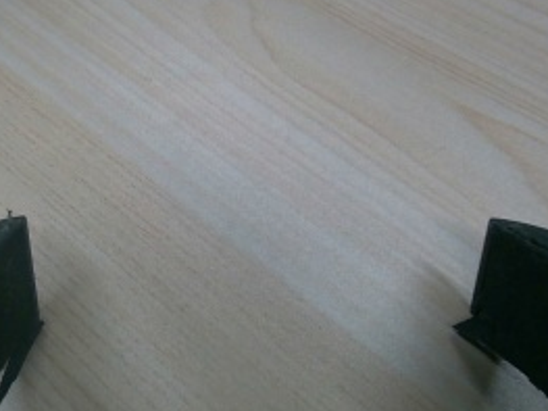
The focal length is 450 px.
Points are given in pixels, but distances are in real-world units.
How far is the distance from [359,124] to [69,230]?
0.272 ft

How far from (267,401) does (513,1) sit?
0.14m

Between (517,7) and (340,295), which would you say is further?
(517,7)

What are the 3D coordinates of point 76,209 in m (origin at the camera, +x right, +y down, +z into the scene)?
(-0.050, 0.001, 0.110)

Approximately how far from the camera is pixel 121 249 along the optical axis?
0.11 meters

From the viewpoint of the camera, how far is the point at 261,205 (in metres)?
0.12

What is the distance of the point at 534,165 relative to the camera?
12.8 centimetres

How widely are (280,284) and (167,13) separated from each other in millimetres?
95

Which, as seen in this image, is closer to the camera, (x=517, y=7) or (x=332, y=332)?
(x=332, y=332)

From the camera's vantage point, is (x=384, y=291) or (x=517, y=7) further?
(x=517, y=7)

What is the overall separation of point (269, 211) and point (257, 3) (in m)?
0.07

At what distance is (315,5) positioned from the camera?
14.9 cm

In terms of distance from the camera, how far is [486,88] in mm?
139

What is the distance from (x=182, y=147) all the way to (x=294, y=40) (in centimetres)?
5.1

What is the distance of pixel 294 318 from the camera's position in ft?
0.34

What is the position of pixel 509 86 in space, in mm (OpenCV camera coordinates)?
(67, -34, 140)

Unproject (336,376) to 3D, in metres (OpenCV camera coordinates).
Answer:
(0.013, 0.036, 0.098)

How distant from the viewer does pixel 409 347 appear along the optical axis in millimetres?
103

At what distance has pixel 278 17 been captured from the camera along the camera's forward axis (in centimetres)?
14.6

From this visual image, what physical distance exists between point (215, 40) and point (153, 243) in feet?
0.23

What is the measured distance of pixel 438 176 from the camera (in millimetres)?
125
